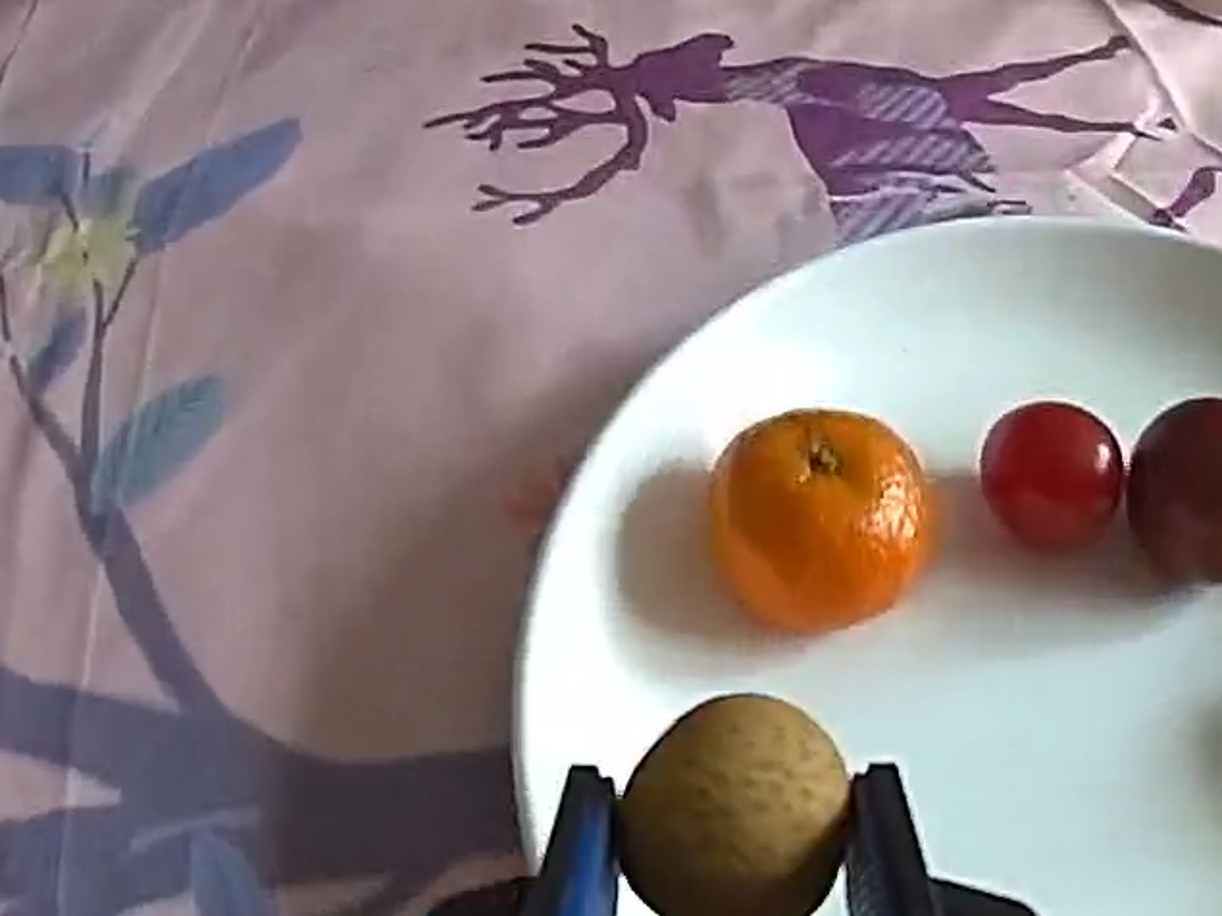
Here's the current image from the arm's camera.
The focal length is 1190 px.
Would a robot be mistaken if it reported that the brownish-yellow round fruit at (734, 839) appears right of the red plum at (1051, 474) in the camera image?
Yes

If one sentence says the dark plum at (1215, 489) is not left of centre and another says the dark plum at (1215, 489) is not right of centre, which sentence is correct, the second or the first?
The first

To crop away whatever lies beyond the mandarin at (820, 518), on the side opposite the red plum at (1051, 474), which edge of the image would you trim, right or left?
Left

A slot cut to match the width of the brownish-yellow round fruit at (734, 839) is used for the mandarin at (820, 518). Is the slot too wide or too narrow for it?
Too narrow

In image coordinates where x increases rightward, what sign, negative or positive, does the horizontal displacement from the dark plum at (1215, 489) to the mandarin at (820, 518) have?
Negative

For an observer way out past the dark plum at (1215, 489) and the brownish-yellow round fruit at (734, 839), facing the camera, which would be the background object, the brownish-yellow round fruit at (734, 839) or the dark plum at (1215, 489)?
The brownish-yellow round fruit

